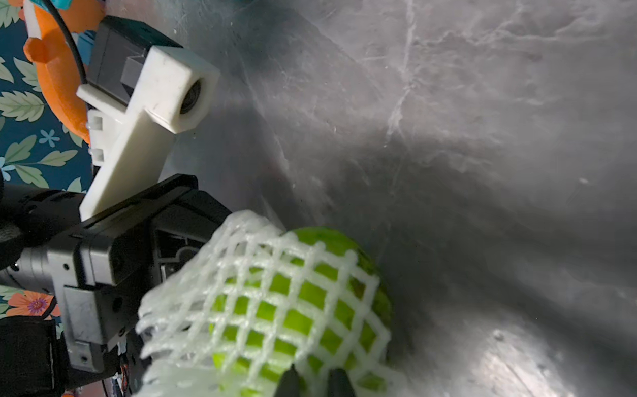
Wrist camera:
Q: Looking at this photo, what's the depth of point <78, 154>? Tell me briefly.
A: 62.2 cm, roughly.
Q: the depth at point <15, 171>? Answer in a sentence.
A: Its depth is about 56.4 cm.
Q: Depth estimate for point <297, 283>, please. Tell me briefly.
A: Roughly 10.7 cm.
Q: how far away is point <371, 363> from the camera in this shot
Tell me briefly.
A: Looks like 10.9 cm.
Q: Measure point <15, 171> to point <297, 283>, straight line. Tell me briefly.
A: About 69.2 cm apart.
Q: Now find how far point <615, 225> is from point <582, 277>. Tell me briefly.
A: Straight line: 1.6 cm.
